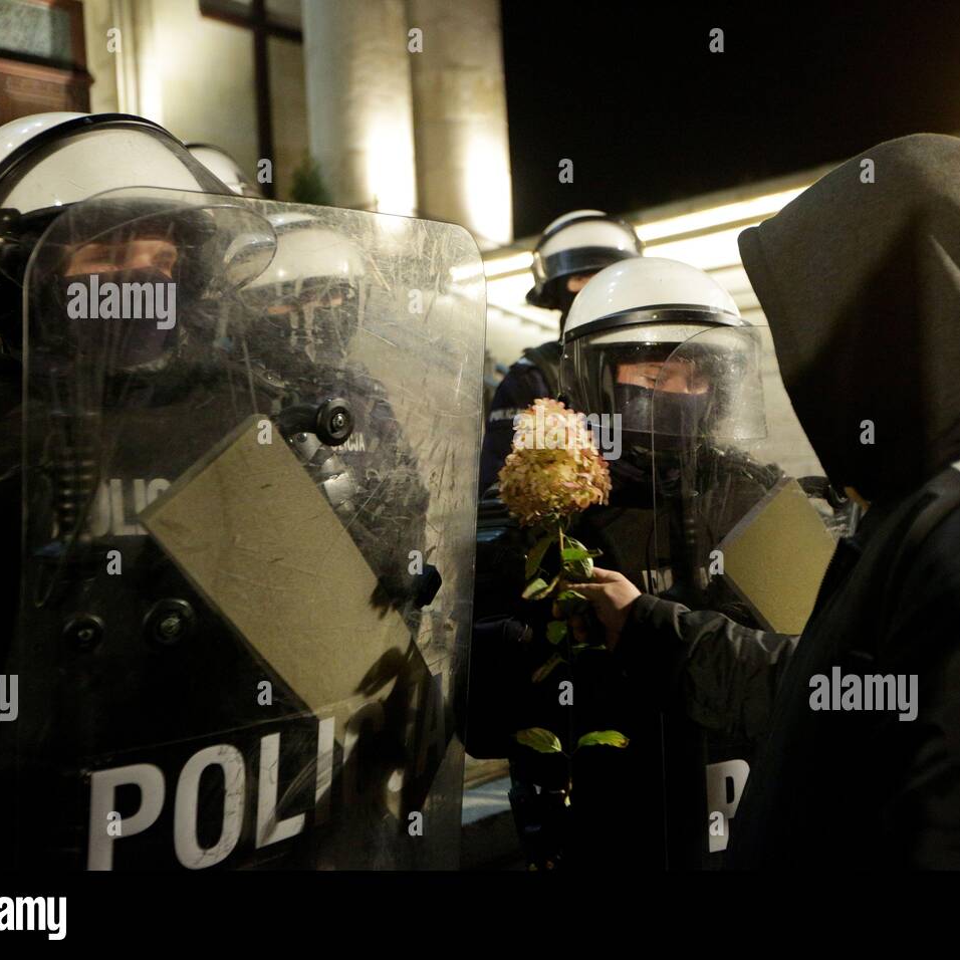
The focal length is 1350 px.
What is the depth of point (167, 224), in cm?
143.7
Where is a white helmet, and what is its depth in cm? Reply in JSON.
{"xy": [50, 185], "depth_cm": 176.2}
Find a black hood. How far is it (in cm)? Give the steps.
Location: (894, 303)
Endpoints: (863, 494), (923, 134)
Apparent span = √((923 - 863)² + (494 - 134)²) = 365 px
Real span ≈ 38.3 cm
Depth = focal length · real span / apparent span = 1350 · 38.3 / 365 = 141.7 cm
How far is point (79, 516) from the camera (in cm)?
137.3
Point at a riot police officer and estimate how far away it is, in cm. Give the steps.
Location: (644, 546)
Endpoints: (575, 865), (675, 264)
Apparent span = √((675 - 575)² + (865 - 264)²) = 609 px
Real span ≈ 101.2 cm
Depth = focal length · real span / apparent span = 1350 · 101.2 / 609 = 224.3 cm
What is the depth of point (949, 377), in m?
1.366
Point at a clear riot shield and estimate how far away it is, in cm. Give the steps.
Location: (248, 534)
Endpoints: (232, 864), (258, 200)
Apparent span = √((258 - 232)² + (864 - 200)²) = 665 px
Real span ≈ 71.8 cm
Depth = focal length · real span / apparent span = 1350 · 71.8 / 665 = 145.8 cm
